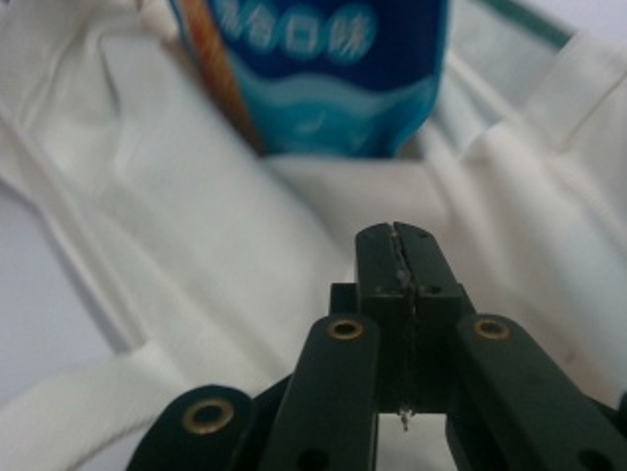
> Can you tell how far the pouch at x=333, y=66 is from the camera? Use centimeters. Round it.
The depth is 14 cm.
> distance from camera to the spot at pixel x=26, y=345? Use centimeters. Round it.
Close to 19 cm.
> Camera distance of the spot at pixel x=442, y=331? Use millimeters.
Maybe 77 mm.
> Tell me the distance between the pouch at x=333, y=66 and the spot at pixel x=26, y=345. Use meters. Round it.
0.17 m or so.
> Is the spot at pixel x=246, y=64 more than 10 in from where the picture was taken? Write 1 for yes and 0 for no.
0
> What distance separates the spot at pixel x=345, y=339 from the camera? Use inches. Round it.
About 3 in from the camera.
